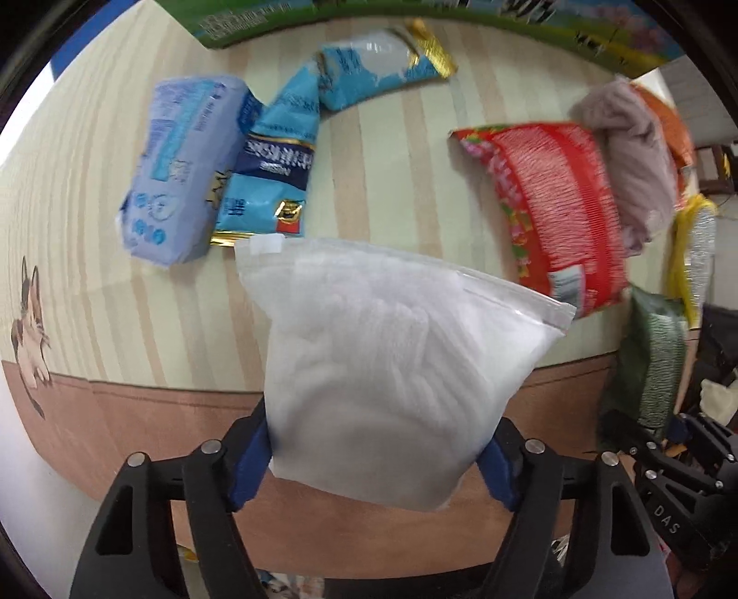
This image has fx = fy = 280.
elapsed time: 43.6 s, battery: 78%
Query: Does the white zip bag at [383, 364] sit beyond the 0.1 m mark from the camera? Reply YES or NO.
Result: NO
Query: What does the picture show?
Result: A gripper's black fingers are around a white zip bag, with several colourful packets and a rolled greyish-pink cloth on a striped surface around it.
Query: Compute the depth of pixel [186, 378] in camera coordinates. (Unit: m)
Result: approximately 0.174 m
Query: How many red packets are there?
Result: There is one red packet.
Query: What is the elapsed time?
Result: 43.6 s
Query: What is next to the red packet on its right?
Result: A rolled greyish-pink cloth is next to it on the right.
